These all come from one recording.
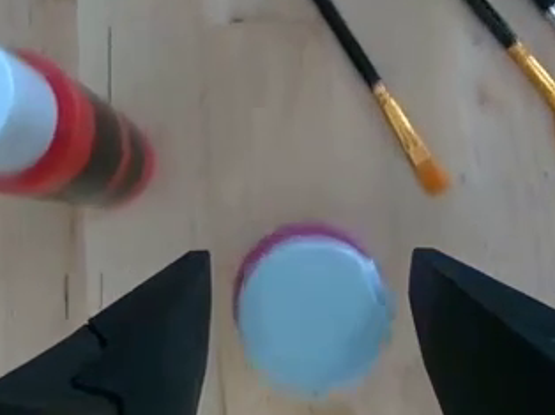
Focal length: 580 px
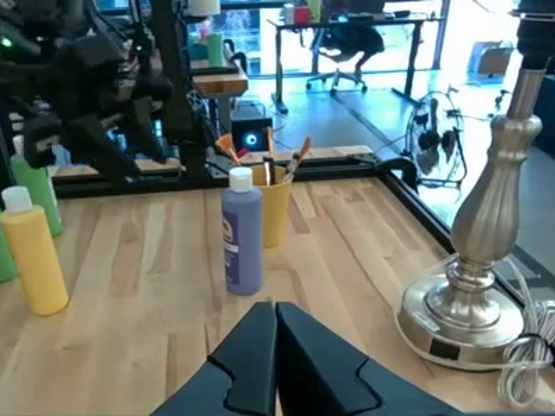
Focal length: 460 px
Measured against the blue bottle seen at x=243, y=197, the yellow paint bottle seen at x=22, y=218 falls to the left in the image.
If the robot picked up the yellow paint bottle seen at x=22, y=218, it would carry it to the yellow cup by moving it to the right in the frame.
